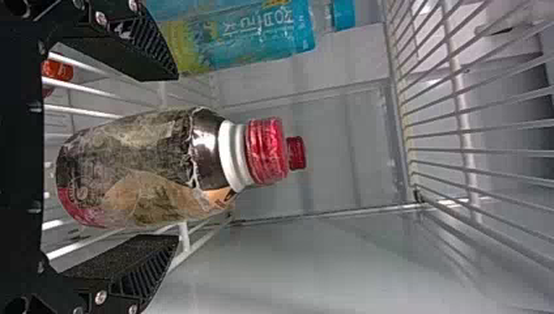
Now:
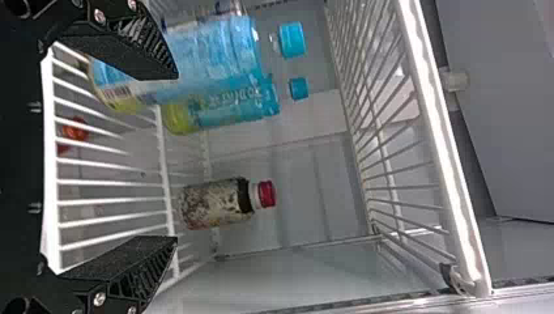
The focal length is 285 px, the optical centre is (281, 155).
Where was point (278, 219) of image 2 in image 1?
[303, 181]
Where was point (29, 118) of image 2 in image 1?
on the gripper
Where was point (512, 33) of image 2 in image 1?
out of view
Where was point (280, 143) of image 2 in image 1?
[306, 91]
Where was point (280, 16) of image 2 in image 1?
out of view
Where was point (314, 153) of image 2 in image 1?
[346, 104]
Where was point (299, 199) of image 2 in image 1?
[327, 158]
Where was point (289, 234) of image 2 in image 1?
[314, 198]
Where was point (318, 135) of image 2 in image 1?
[353, 82]
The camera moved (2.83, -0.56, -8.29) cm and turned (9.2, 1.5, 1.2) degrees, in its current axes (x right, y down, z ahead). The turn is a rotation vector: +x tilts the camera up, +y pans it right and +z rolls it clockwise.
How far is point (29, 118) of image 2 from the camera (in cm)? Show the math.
Same point in image 1: it moves with the camera, so can't triangulate
Depth ~ 8.1 cm
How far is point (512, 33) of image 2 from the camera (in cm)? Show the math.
Same point in image 1: out of view, so can't triangulate
Depth ~ 35.8 cm
